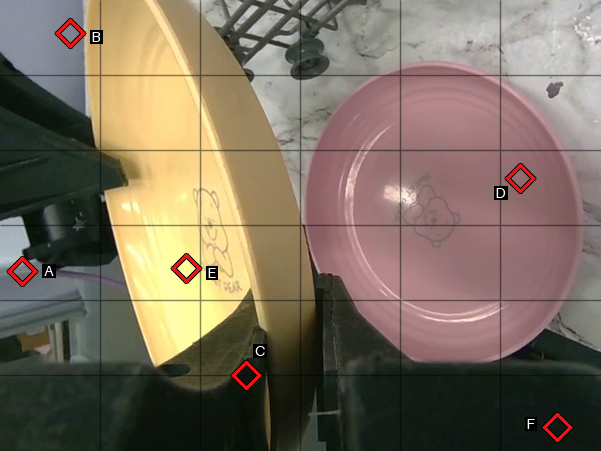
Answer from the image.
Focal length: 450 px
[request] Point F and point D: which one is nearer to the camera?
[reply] Point F.
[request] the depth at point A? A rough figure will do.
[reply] The camera is 0.47 metres from point A.
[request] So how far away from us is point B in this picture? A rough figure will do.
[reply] Looks like 0.69 metres.
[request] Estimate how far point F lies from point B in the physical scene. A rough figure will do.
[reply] About 0.82 metres apart.
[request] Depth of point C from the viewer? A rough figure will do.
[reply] 0.07 metres, roughly.
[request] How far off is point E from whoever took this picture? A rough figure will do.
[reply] Close to 0.23 metres.
